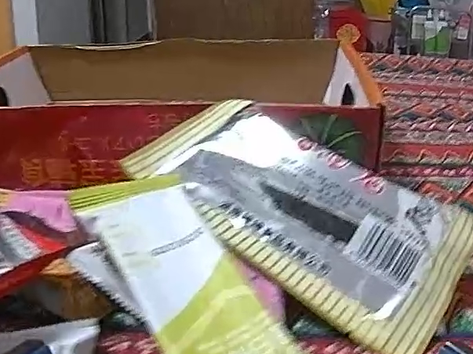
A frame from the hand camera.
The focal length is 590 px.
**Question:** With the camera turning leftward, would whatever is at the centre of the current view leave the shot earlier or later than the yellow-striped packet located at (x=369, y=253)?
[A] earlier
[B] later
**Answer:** [B] later

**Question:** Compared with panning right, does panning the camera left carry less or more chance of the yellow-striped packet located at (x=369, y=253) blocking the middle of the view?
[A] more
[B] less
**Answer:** [B] less

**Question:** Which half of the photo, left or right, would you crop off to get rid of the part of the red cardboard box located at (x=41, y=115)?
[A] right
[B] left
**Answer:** [B] left

